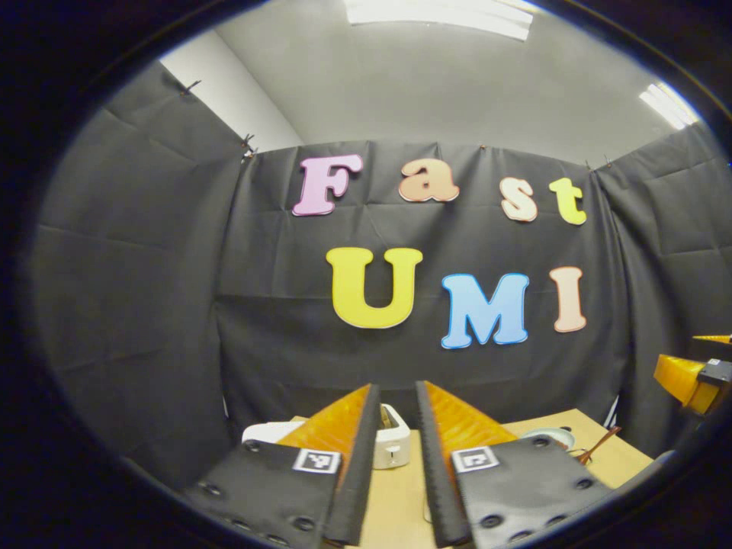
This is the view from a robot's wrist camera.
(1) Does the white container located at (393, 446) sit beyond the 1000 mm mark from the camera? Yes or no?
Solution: no
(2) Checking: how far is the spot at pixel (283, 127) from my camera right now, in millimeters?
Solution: approx. 2414 mm
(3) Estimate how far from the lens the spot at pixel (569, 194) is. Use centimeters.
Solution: approx. 83.6 cm
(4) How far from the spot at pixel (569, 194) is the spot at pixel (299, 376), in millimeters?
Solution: approx. 1592 mm
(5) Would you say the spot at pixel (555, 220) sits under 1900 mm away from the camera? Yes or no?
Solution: yes
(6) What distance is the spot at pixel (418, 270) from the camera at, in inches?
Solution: approx. 35.8 in
